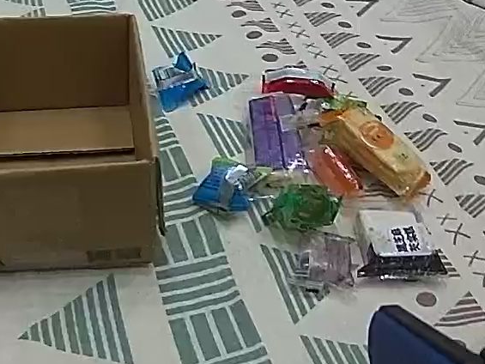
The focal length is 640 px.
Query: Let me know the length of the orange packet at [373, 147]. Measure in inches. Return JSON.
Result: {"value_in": 4.3}
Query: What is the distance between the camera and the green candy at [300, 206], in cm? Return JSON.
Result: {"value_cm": 45.7}
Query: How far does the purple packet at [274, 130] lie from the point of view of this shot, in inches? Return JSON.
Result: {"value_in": 21.4}
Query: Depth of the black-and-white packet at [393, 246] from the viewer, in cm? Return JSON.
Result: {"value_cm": 44.4}
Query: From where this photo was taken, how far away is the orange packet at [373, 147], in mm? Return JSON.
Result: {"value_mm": 509}
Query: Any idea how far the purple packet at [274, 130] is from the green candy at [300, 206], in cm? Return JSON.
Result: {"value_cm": 10.5}
